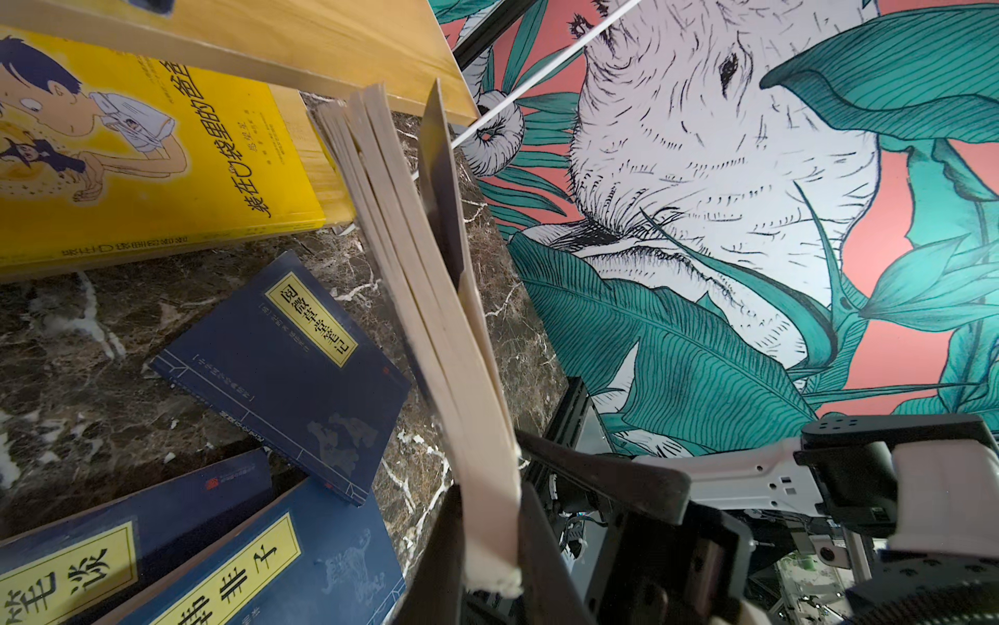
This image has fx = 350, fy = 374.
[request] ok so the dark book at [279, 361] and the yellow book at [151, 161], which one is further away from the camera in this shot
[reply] dark book
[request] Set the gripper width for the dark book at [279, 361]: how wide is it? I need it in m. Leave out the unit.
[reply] 0.128
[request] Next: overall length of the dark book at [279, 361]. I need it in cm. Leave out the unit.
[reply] 18.4
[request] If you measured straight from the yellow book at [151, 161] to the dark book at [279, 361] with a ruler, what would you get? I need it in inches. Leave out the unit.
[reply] 6.2
